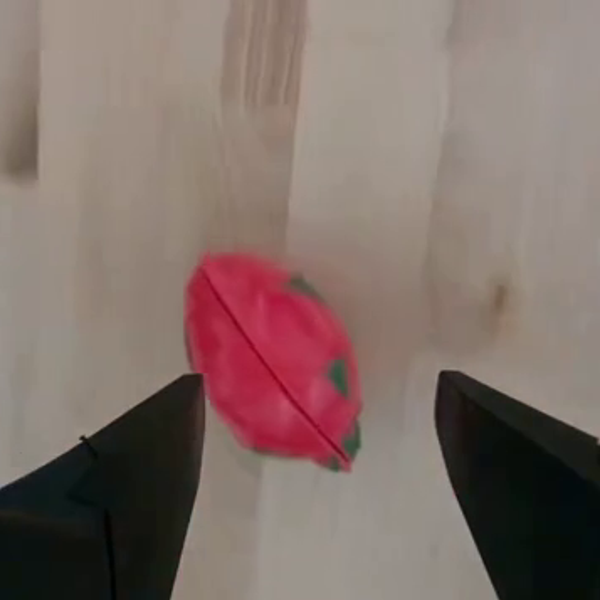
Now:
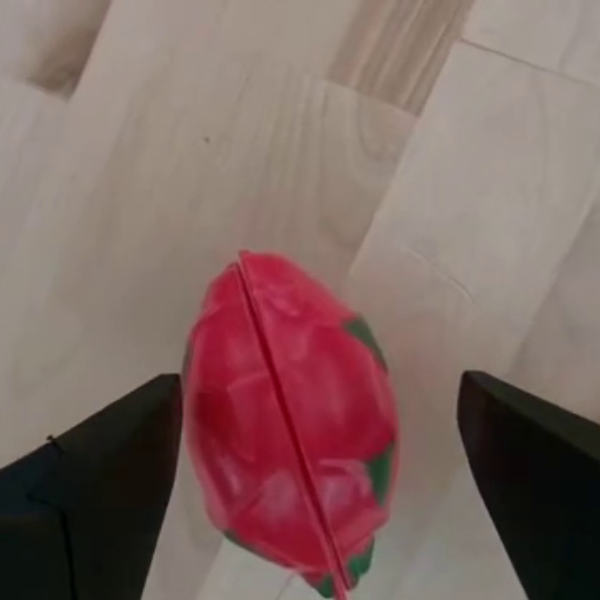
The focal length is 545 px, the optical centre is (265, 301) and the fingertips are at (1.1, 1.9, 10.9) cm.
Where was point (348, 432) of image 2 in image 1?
[310, 360]
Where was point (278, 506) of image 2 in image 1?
[280, 421]
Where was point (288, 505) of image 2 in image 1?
[286, 418]
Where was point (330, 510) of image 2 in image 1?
[315, 414]
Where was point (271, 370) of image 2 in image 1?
[244, 336]
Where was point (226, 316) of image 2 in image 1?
[204, 309]
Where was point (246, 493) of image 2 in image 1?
[255, 419]
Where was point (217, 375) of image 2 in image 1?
[210, 348]
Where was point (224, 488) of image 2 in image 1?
[241, 418]
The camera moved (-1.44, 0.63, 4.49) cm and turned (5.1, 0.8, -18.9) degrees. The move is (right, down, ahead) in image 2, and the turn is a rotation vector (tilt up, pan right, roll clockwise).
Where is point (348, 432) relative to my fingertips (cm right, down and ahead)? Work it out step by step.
Same point in image 1: (310, 360)
Lens distortion: small
Without the rotation = (310, 360) rotated by (-5.1, -0.8, 18.9) degrees = (273, 419)
Parallax in x = 273 - 348 = -75 px
Pixels from centre = 273 - 265 = 8 px
Depth = (focal length * move right - pixels from centre * move ahead) / parallax = (545 * (-1.44) - 8 * 4.49) / (-75) = (-784.8 - 35.92) / (-75) = -820.72 / (-75) = 10.9 cm
Right of the camera = (x - centre x) * depth / focal length = (348 - 265) * 10.9 / 545 = 1.7 cm
Down from the camera = (y - centre y) * depth / focal length = (432 - 301) * 10.9 / 545 = 2.6 cm
Offset = (right, down, depth) - fingertips = (1.7, 2.6, 10.9) - (1.1, 1.9, 10.9) = (0.6, 0.7, 0.0) cm
Between the fingers? yes
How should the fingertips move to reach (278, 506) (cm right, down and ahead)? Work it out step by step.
Same point in image 1: (280, 421)
Lens distortion: small
Without the rotation = (280, 421) rotated by (-5.1, -0.8, 18.9) degrees = (224, 469)
Parallax in x = 224 - 278 = -54 px
Pixels from centre = 224 - 265 = -41 px
Depth = (focal length * move right - pixels from centre * move ahead) / parallax = (545 * (-1.44) - (-41) * 4.49) / (-54) = (-784.8 - (-184.09)) / (-54) = -600.71 / (-54) = 11.1 cm
Right of the camera = (x - centre x) * depth / focal length = (278 - 265) * 11.1 / 545 = 0.3 cm
Down from the camera = (y - centre y) * depth / focal length = (506 - 301) * 11.1 / 545 = 4.2 cm
Offset = (right, down, depth) - fingertips = (0.3, 4.2, 11.1) - (1.1, 1.9, 10.9) = (-0.8, 2.3, 0.2) cm
Between the fingers? no
